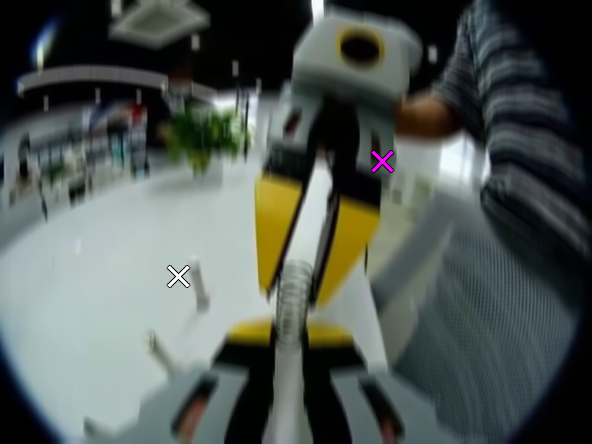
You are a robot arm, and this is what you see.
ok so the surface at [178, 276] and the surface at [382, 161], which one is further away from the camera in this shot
The surface at [178, 276].
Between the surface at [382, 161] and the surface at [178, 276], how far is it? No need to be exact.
roughly 27 centimeters
